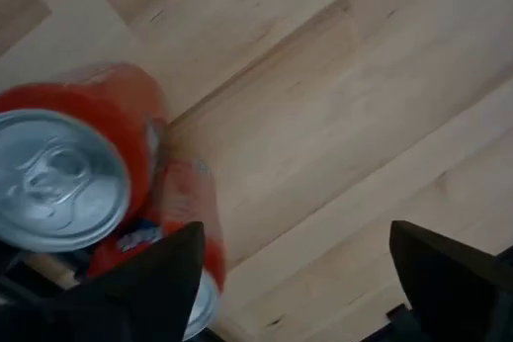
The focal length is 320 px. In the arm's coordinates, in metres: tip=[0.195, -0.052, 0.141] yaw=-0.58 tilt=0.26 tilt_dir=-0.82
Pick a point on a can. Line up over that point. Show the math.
Can: at (182, 202)
Going straight down, the gripper lands at: (230, 131)
Gap right in the image ≈ -0.038 m
Gap up in the image ≈ -0.015 m
Image right, in the arm's axes = (cos(yaw), sin(yaw)) = (cos(-0.58), sin(-0.58)) = (0.836, -0.548)
Image up, in the arm's axes = (-sin(yaw), cos(yaw)) = (0.548, 0.836)
Move = gap right · image right + gap up · image up = -0.038 · (0.836, -0.548) + (-0.015) · (0.548, 0.836) = (-0.040, 0.008) m
New position = tip + move = (0.195, -0.052) + (-0.040, 0.008) = (0.155, -0.044) m
Length of the move = √((-0.040)² + 0.008²) = 0.041 m
Lined up before moving (within 0.02 m)? 0.041 ≥ 0.02, so no
